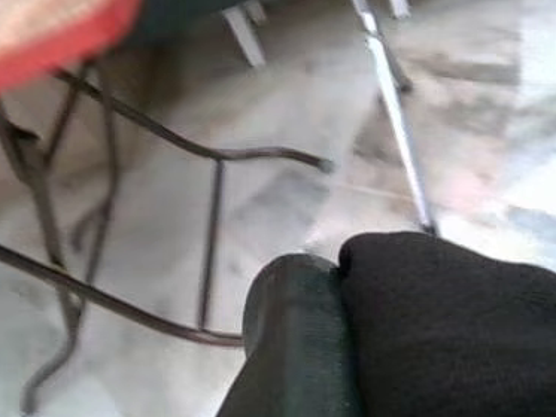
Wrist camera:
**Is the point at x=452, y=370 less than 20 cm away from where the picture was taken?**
Yes

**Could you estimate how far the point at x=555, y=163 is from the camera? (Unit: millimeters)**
About 1043 mm

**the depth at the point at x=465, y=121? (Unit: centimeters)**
About 120.0 cm

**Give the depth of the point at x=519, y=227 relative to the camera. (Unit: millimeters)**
About 984 mm

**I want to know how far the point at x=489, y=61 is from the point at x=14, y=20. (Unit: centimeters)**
About 111.8 cm

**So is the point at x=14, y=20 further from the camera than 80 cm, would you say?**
No

